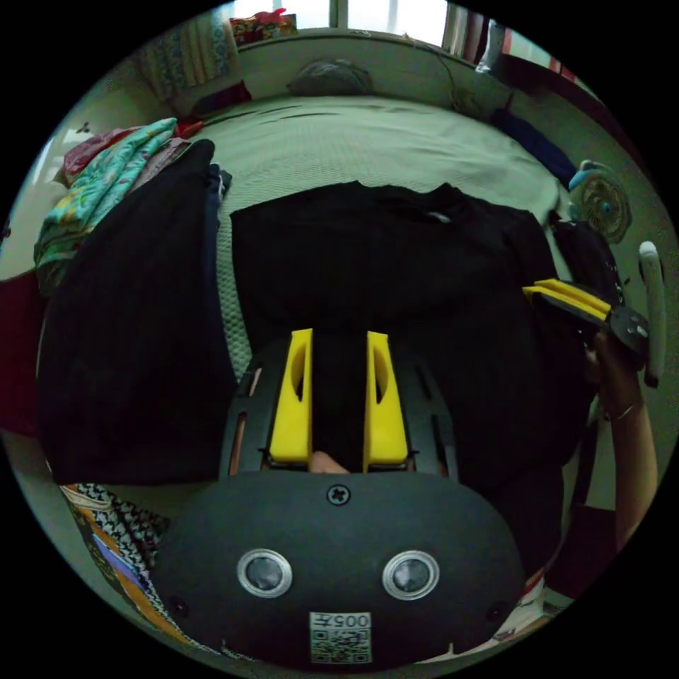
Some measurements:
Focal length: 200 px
In the comparison between point <459, 420> and point <374, 168>, the closer to the camera is point <459, 420>.
Point <279, 216> and point <361, 421> differ in depth, and the closer of them is point <361, 421>.
Of point <398, 315> and point <189, 352>, the one nearer the lens is point <189, 352>.
The camera depth at point <177, 418> is 14.7 centimeters.
The Euclidean distance from point <361, 421> to point <279, 216> measures 29.1 centimeters.
